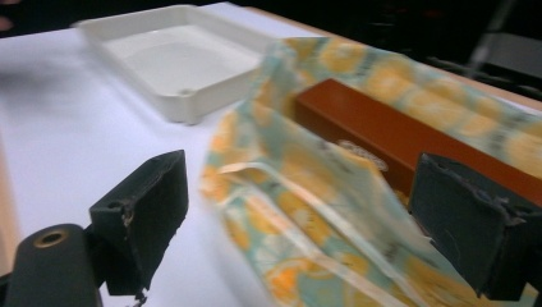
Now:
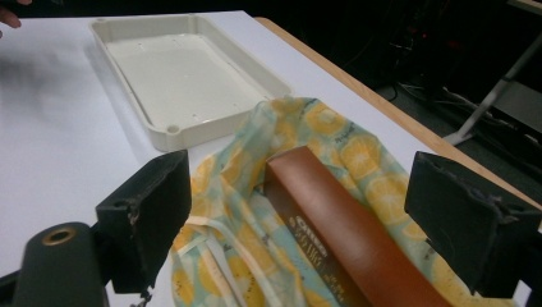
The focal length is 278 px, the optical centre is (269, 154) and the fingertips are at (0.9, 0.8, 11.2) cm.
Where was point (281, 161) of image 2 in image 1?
[310, 94]
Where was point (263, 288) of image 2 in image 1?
[326, 215]
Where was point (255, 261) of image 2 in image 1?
[307, 192]
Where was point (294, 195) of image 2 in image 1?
[334, 120]
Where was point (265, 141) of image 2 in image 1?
[289, 75]
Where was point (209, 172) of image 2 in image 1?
[234, 123]
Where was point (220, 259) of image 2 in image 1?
[267, 201]
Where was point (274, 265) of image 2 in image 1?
[332, 188]
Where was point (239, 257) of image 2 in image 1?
[289, 192]
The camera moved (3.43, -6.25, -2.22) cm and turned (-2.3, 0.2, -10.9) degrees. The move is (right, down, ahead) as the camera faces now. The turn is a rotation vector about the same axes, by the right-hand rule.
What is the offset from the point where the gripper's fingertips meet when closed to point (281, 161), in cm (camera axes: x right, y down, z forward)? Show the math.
In image 1: (310, 94)
Lens distortion: small
With the camera's turn undone = (310, 94) rotated by (2.3, -0.2, 10.9) degrees = (321, 91)
Shift in y = 91 - 161 = -70 px
Pixels from centre = 91 - 154 = -63 px
Depth = (focal length · move down - pixels from centre · move ahead) / shift = (278 · (-6.25) - (-63) · (-2.22)) / (-70) = (-1737.5 - 139.86) / (-70) = -1877.36 / (-70) = 26.8 cm
Right of the camera = (x - centre x) · depth / focal length = (281 - 269) · 26.8 / 278 = 1.2 cm
Down from the camera = (y - centre y) · depth / focal length = (161 - 154) · 26.8 / 278 = 0.7 cm
From the fingertips = (right, down, depth) - fingertips = (1.2, 0.7, 26.8) - (0.9, 0.8, 11.2) = (0.3, -0.1, 15.6) cm
Between the fingers? no
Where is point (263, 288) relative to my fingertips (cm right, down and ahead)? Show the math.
In image 1: (326, 215)
Lens distortion: small
With the camera's turn undone = (326, 215) rotated by (2.3, -0.2, 10.9) degrees = (313, 213)
Shift in y = 213 - 288 = -75 px
Pixels from centre = 213 - 154 = 59 px
Depth = (focal length · move down - pixels from centre · move ahead) / shift = (278 · (-6.25) - 59 · (-2.22)) / (-75) = (-1737.5 - (-130.98)) / (-75) = -1606.52 / (-75) = 21.4 cm
Right of the camera = (x - centre x) · depth / focal length = (263 - 269) · 21.4 / 278 = -0.5 cm
Down from the camera = (y - centre y) · depth / focal length = (288 - 154) · 21.4 / 278 = 10.3 cm
From the fingertips = (right, down, depth) - fingertips = (-0.5, 10.3, 21.4) - (0.9, 0.8, 11.2) = (-1.4, 9.5, 10.2) cm
Between the fingers? no
